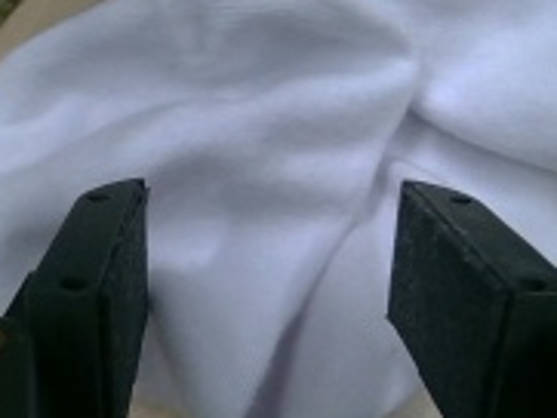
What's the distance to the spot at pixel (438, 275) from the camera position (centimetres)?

8.9 centimetres or so.

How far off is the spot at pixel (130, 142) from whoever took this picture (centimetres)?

It's 11.1 centimetres away.

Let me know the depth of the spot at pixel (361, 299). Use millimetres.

The depth is 117 millimetres.

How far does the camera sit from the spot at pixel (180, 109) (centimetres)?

The camera is 11.2 centimetres from the spot at pixel (180, 109).

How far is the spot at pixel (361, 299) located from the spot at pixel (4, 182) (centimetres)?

roughly 6.5 centimetres

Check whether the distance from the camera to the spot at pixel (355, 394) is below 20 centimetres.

yep

